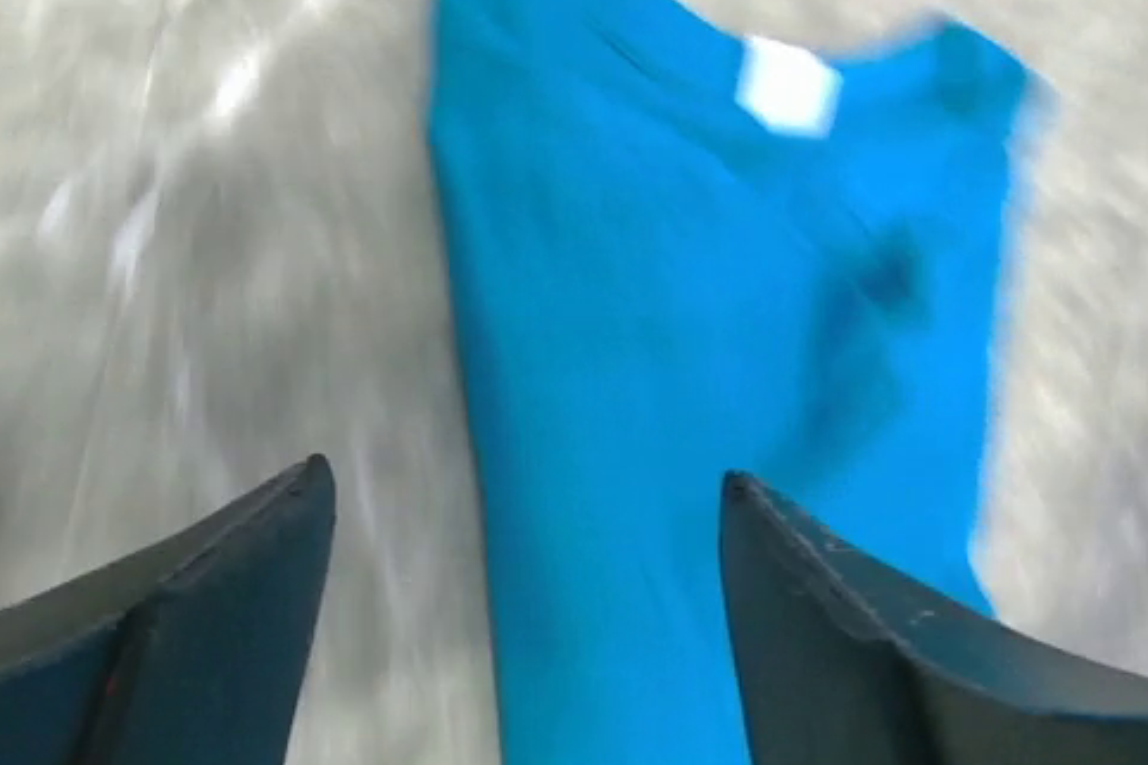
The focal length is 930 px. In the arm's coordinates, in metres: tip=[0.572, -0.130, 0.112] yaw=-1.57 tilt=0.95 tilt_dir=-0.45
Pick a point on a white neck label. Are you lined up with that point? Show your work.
White neck label: pixel (787, 89)
Going straight down, the gripper lands at: (336, 426)
Offset right in the picture ≈ 0.142 m
Offset up in the picture ≈ 0.101 m
Picture right, in the arm's axes = (cos(yaw), sin(yaw)) = (cos(-1.57), sin(-1.57)) = (0.001, -1.000)
Picture up, in the arm's axes = (-sin(yaw), cos(yaw)) = (1.000, 0.001)
Move = offset right × picture right + offset up × picture up = 0.142 × (0.001, -1.000) + 0.101 × (1.000, 0.001) = (0.101, -0.142) m
Goal = tip + move = (0.572, -0.130) + (0.101, -0.142) = (0.673, -0.272) m
Length of the move = √(0.101² + (-0.142)²) = 0.174 m
Lined up (within 0.02 m)? 0.174 ≥ 0.02, so no
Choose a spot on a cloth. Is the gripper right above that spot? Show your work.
Cloth: pixel (702, 291)
Going straight down, the gripper lands at: (336, 426)
Offset right in the picture ≈ 0.109 m
Offset up in the picture ≈ 0.036 m
Picture right, in the arm's axes = (cos(yaw), sin(yaw)) = (cos(-1.57), sin(-1.57)) = (0.001, -1.000)
Picture up, in the arm's axes = (-sin(yaw), cos(yaw)) = (1.000, 0.001)
Move = offset right × picture right + offset up × picture up = 0.109 × (0.001, -1.000) + 0.036 × (1.000, 0.001) = (0.036, -0.109) m
Goal = tip + move = (0.572, -0.130) + (0.036, -0.109) = (0.608, -0.239) m
Length of the move = √(0.036² + (-0.109)²) = 0.115 m
Lined up (within 0.02 m)? 0.115 ≥ 0.02, so no
